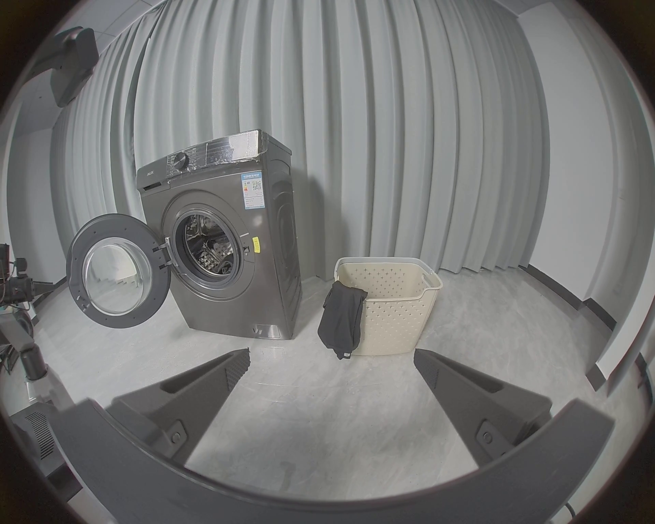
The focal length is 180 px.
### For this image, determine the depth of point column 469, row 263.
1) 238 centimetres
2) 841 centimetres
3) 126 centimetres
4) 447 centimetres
3

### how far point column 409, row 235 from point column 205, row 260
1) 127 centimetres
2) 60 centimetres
1

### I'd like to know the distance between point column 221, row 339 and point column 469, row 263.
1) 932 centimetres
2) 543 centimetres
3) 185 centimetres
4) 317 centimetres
3

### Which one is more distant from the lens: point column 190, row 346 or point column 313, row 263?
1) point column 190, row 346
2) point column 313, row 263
2

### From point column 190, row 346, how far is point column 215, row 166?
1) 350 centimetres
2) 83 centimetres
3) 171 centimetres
2

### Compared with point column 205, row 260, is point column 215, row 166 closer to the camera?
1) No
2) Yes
2

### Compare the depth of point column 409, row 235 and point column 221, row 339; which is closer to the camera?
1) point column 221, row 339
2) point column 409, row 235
1

